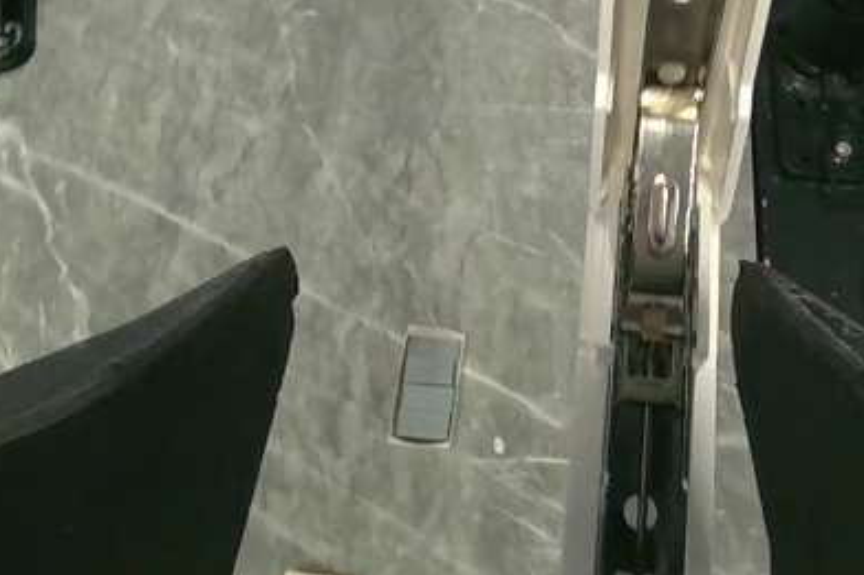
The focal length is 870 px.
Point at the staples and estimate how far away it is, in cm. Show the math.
Location: (428, 386)
Edges: (419, 443), (436, 329)
Span in the image = sqrt((436 - 419)^2 + (443 - 329)^2) = 115 px
Actual span: about 5.7 cm
Depth = focal length * actual span / span in the image = 870 * 5.7 / 115 = 43.1 cm
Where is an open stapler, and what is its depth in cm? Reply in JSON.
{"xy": [671, 194], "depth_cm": 16.4}
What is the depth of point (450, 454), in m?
0.418
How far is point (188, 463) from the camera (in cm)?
10.6
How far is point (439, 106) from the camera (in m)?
0.517
